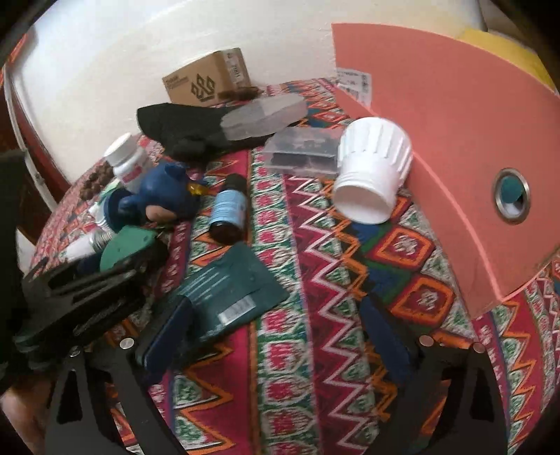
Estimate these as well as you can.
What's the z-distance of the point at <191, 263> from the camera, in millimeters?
153 millimeters
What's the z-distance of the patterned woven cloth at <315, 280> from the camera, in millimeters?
124 millimeters
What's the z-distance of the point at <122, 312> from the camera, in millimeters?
99 millimeters
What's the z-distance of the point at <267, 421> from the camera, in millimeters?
81 millimeters
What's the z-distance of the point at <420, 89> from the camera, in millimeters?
96 millimeters
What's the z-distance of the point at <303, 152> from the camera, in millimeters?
175 millimeters
